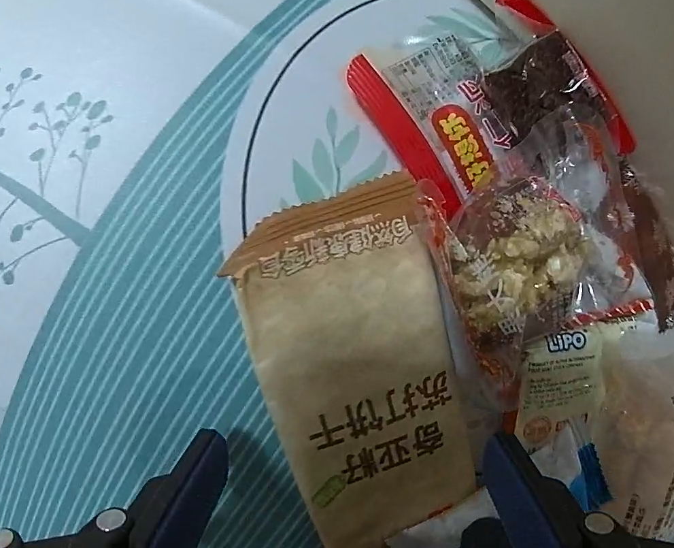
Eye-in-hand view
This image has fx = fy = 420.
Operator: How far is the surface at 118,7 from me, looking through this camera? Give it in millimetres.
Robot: In this image, the depth of the surface at 118,7 is roughly 114 millimetres.
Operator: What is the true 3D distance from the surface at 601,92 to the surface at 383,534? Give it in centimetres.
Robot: The distance from the surface at 601,92 to the surface at 383,534 is 17.1 centimetres.
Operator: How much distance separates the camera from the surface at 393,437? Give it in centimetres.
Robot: The camera sees the surface at 393,437 at a depth of 11.8 centimetres.
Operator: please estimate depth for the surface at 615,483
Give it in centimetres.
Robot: From the lens, the surface at 615,483 is about 12.0 centimetres away.
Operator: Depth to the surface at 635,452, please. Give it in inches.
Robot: The surface at 635,452 lies at roughly 4.5 inches from the camera.
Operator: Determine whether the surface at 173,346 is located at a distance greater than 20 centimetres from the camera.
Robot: no
